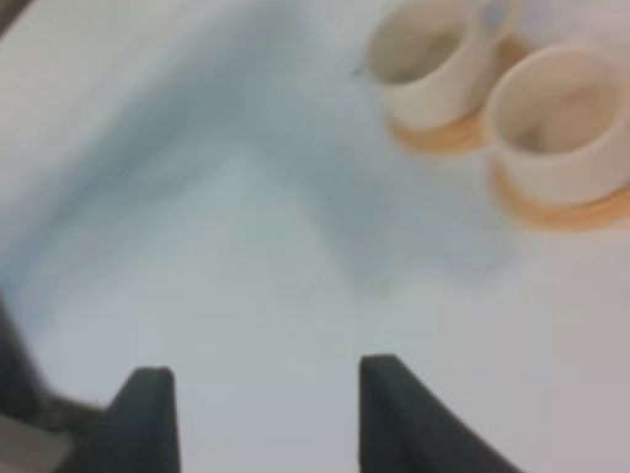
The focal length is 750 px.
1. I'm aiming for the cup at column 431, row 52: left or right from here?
right
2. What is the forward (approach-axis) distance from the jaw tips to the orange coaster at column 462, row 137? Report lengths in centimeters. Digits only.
27.2
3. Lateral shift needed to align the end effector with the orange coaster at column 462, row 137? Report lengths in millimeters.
right 122
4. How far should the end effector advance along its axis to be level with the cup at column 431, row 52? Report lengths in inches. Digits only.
11.8
